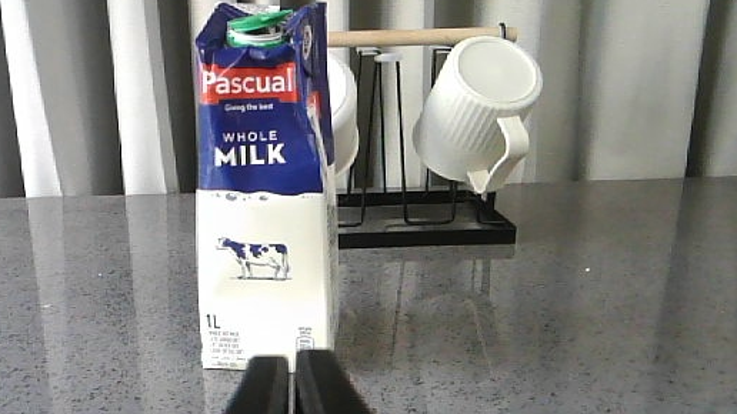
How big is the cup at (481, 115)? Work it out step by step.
Real span: about 11.9 cm
Endpoints: (451, 179), (515, 45)
Span in pixels = sqrt((515 - 451)^2 + (179 - 45)^2) = 148 px
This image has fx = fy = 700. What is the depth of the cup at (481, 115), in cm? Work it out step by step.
Depth = focal length * real span / span in pixels = 700 * 11.9 / 148 = 56.3 cm
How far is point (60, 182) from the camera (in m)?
0.760
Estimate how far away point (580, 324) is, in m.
0.457
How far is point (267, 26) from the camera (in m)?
0.347
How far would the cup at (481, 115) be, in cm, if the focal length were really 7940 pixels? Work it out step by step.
Depth = focal length * real span / span in pixels = 7940 * 11.9 / 148 = 638.4 cm
